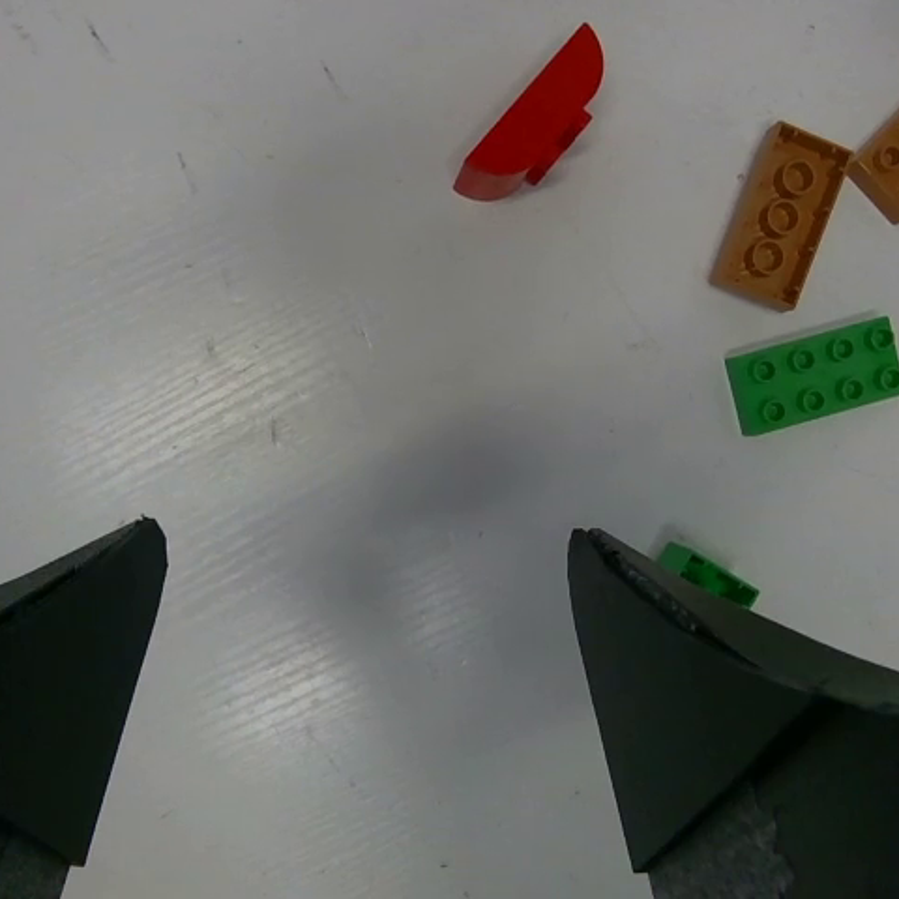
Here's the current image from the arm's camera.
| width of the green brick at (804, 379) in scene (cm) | 3.0 |
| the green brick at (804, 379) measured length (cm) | 6.6 |
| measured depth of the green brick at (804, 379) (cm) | 27.9 |
